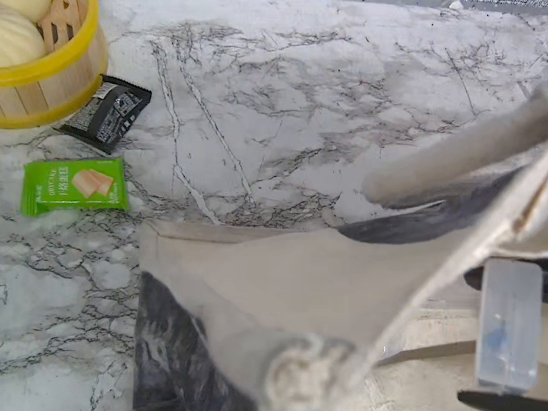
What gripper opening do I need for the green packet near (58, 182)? About 4 cm.
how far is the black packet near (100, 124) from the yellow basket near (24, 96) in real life About 6 cm.
